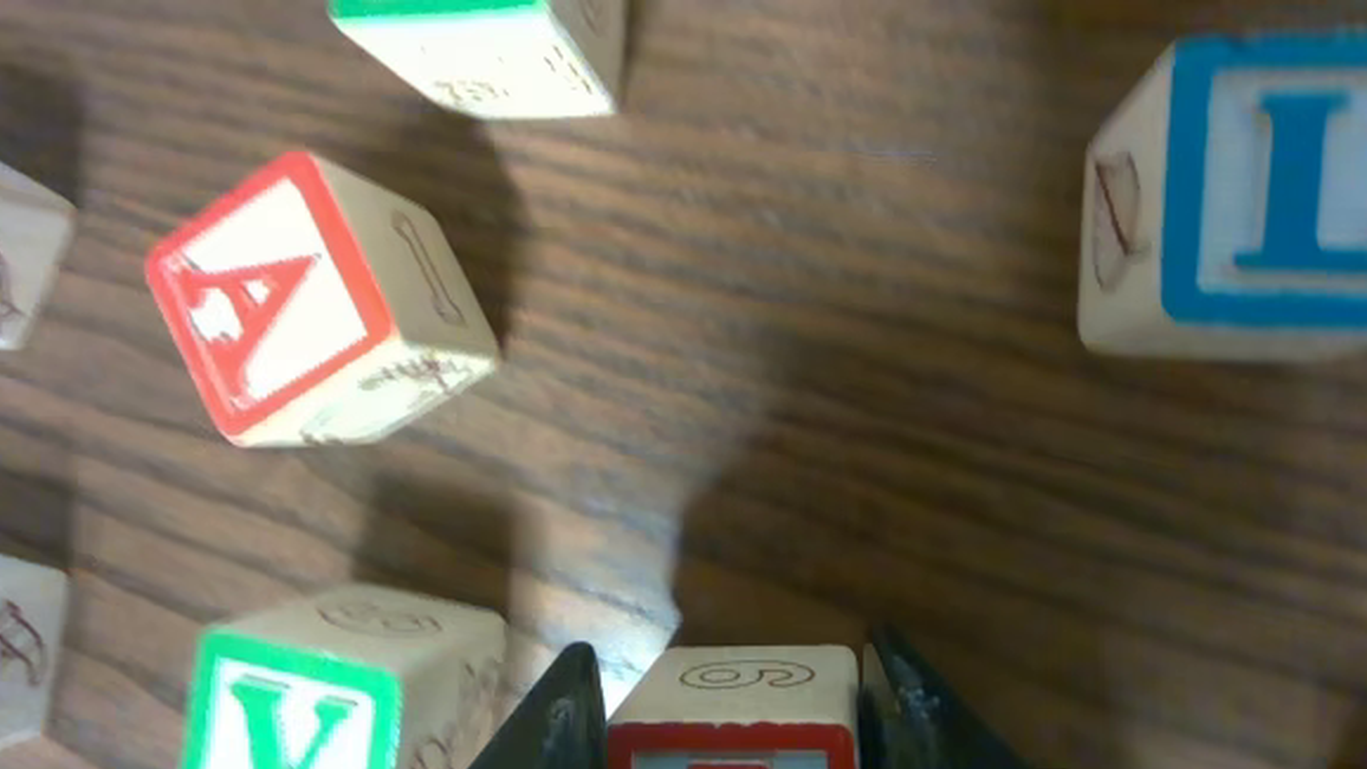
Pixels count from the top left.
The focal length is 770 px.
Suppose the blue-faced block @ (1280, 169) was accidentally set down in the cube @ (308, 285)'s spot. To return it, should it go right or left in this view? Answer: right
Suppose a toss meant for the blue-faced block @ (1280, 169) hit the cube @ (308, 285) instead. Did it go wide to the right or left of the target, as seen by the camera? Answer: left
